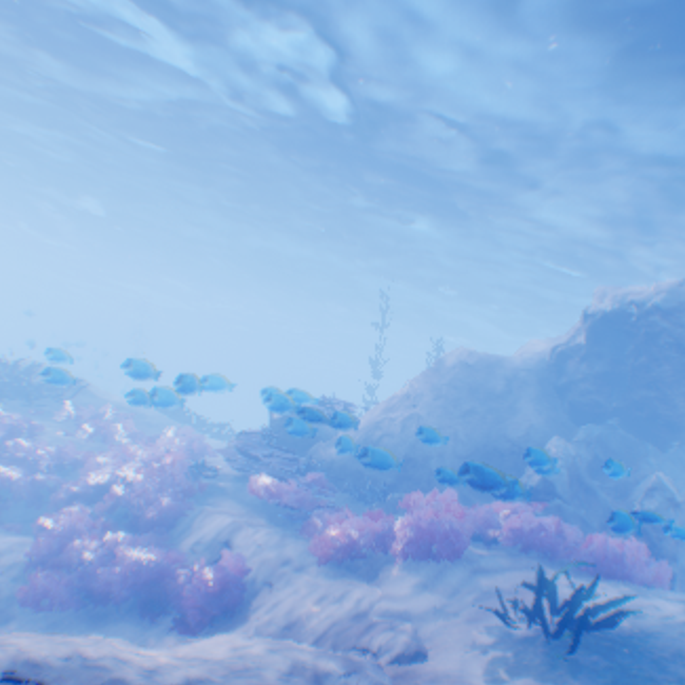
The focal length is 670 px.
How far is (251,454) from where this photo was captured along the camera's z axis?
52.1 feet

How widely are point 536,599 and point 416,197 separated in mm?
20173

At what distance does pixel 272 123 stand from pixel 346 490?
13.6m

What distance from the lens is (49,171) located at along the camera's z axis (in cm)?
3674

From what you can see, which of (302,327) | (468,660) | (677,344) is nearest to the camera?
(468,660)

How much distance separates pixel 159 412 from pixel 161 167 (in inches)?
456

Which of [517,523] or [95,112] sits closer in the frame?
[517,523]

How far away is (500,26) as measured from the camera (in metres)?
15.2

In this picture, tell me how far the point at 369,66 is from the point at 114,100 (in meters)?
11.1

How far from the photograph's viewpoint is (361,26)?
1676 cm

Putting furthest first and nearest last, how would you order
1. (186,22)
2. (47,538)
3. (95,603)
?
1. (186,22)
2. (47,538)
3. (95,603)

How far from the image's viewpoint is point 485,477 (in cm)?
947

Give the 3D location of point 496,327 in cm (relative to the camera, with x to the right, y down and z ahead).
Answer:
(1053, -86, 4514)

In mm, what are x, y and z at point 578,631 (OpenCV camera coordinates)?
(2761, 3371, 7375)

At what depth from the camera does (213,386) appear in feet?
43.5

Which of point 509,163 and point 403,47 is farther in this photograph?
point 509,163

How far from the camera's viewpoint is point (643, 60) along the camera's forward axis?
14879mm

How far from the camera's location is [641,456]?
15.7 meters

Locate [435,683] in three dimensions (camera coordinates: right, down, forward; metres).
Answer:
(1.06, 3.86, 7.20)

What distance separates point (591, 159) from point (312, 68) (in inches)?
325

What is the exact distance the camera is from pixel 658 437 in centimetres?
1584

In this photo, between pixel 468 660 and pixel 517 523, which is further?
pixel 517 523

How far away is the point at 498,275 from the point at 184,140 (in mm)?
15598
